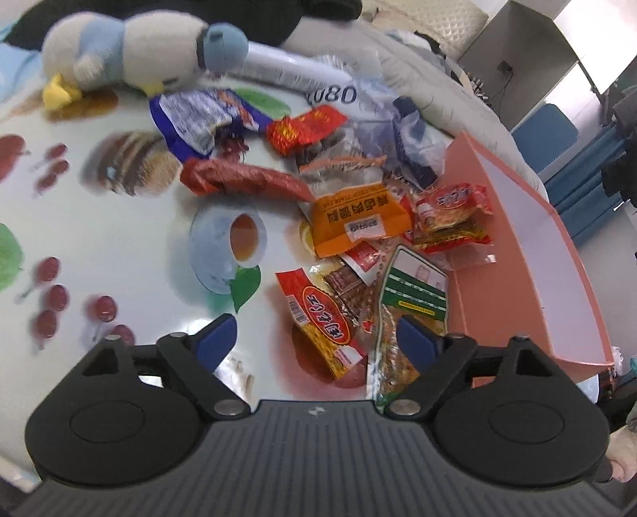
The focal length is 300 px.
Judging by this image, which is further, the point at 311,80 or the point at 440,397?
the point at 311,80

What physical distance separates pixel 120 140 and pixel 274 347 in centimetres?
25.8

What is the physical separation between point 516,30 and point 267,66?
2053mm

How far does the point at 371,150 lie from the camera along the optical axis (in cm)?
38.9

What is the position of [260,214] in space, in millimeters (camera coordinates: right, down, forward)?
(-55, -33, 278)

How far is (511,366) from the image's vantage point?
7.0cm

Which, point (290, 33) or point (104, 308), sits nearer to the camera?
point (104, 308)

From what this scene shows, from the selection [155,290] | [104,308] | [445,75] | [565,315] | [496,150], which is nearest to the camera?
[104,308]

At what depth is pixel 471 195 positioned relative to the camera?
11.41 inches

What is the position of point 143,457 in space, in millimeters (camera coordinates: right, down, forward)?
(-33, 39, 38)

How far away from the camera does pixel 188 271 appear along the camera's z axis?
214mm

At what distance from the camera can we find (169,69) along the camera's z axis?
25.9cm

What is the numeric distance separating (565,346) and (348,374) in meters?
0.427

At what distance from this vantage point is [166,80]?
27.4cm

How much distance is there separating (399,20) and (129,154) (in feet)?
5.738

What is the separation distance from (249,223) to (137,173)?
12.1 centimetres

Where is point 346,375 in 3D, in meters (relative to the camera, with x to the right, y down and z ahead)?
(0.022, 0.101, 0.223)

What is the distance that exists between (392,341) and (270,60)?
1.344ft

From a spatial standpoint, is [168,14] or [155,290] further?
[168,14]

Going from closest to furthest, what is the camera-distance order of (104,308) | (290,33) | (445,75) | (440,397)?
(440,397), (104,308), (290,33), (445,75)

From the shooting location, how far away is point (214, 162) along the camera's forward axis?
0.243 meters

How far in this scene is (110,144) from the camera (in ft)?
0.775

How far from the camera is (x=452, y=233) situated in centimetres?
29.9
